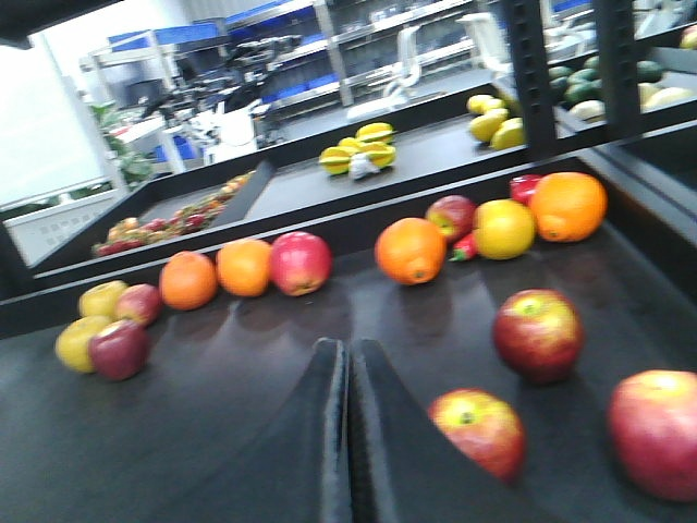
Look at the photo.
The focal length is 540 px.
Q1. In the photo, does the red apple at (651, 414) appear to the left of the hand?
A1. No.

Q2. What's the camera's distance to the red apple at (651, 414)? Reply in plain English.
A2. 345 mm.

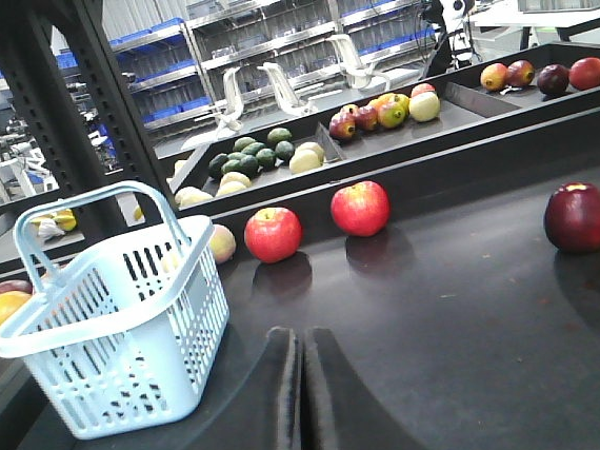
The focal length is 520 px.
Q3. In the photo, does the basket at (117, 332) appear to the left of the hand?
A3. Yes.

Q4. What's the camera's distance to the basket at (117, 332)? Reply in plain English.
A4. 497 mm.

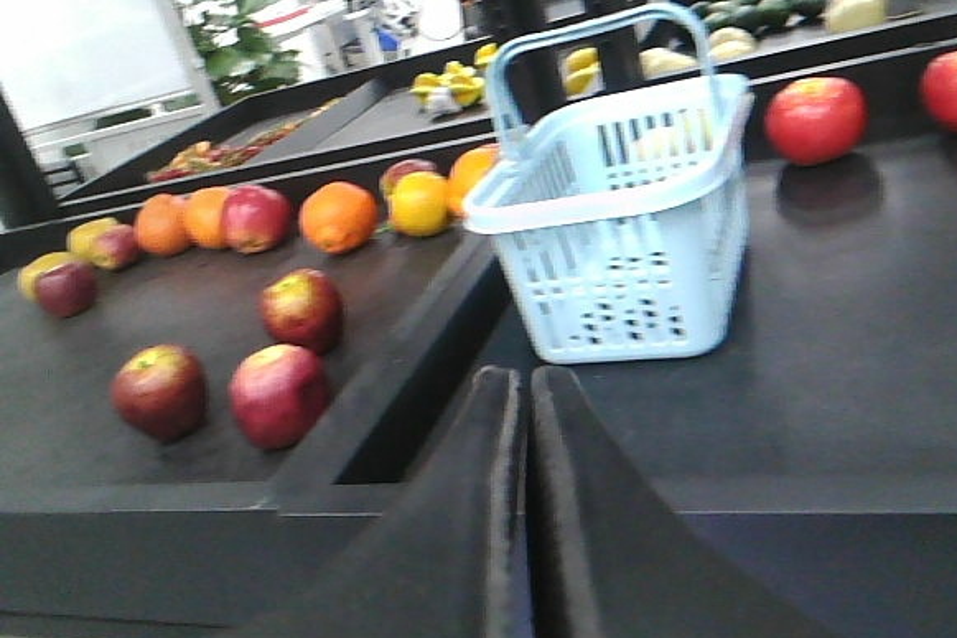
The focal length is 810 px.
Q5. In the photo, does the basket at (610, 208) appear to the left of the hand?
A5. No.

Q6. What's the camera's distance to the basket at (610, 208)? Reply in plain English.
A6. 542 mm.

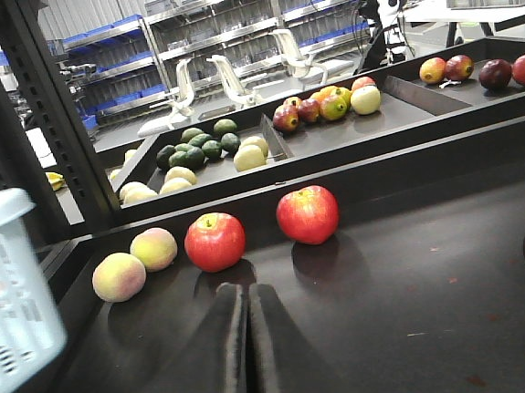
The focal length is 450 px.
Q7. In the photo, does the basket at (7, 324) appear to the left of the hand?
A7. Yes.

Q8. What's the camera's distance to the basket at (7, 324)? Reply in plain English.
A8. 365 mm.

